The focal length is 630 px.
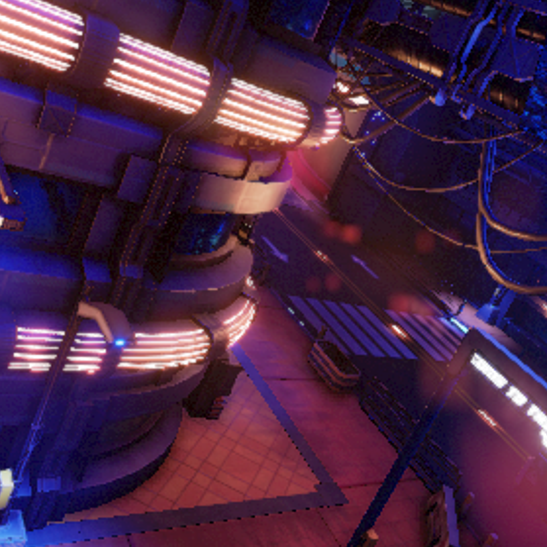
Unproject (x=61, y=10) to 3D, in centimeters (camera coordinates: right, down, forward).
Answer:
(-254, -327, 827)

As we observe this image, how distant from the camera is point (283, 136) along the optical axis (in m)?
10.7

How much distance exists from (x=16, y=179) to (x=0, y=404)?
393cm

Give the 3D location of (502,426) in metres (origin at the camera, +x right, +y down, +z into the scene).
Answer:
(9.84, 6.49, 25.52)

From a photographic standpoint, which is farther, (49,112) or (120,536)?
(120,536)

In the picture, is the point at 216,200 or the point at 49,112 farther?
the point at 216,200

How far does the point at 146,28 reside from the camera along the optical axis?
939 cm

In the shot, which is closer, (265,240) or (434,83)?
(434,83)

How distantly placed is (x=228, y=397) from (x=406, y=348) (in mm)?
12243

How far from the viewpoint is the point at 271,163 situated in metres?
12.6

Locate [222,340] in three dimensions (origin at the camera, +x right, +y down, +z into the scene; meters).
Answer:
(-0.89, 1.30, 12.66)

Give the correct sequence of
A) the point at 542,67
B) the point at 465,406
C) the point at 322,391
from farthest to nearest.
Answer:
the point at 465,406
the point at 322,391
the point at 542,67

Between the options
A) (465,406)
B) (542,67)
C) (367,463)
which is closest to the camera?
(542,67)

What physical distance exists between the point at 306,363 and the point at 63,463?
39.1 feet

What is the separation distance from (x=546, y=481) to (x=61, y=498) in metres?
9.21

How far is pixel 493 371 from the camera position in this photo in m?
10.5

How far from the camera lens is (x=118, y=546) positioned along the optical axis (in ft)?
43.9

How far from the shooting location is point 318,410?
2078cm

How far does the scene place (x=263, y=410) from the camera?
64.3ft

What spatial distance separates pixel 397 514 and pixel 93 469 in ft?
27.6

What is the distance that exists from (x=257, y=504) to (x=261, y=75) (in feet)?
34.1

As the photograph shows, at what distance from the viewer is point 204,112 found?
9583 mm

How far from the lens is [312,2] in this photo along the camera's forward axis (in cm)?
1148
